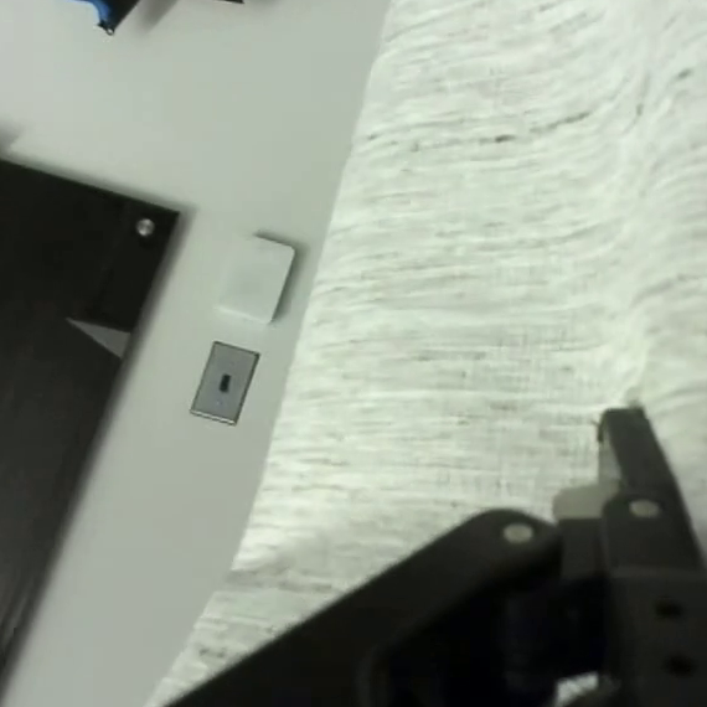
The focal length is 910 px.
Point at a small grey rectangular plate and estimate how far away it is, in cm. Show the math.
Position in the image: (230, 366)
Opposite edges: (212, 418), (236, 348)
Size in the image = sqrt((236 - 212)^2 + (418 - 348)^2) = 74 px
Physical size ≈ 11.0 cm
Distance = focal length * physical size / size in the image = 910 * 11.0 / 74 = 135.3 cm
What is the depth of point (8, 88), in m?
1.43
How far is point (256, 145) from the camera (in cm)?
144.4
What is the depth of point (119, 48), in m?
1.46
